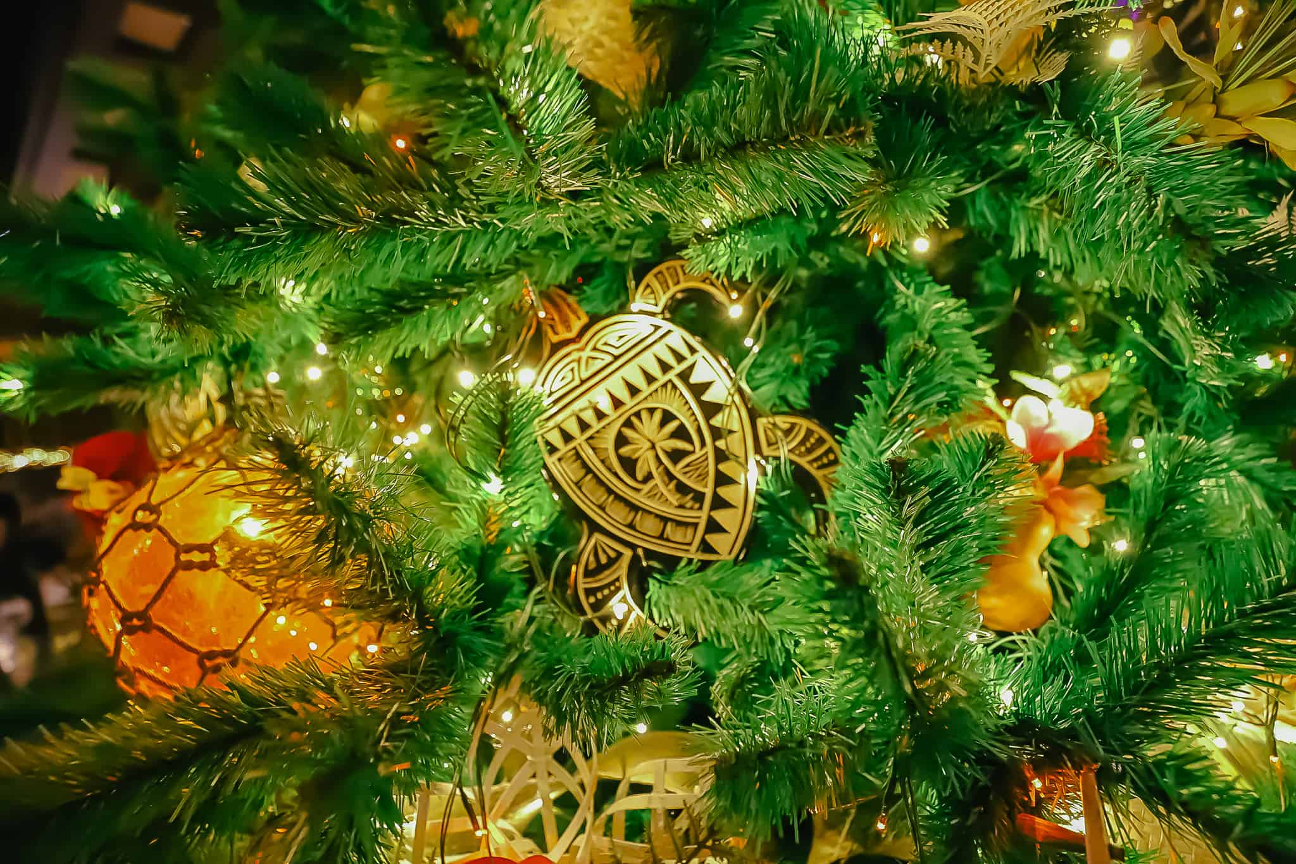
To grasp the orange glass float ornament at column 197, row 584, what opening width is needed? approx. 11.0 centimeters
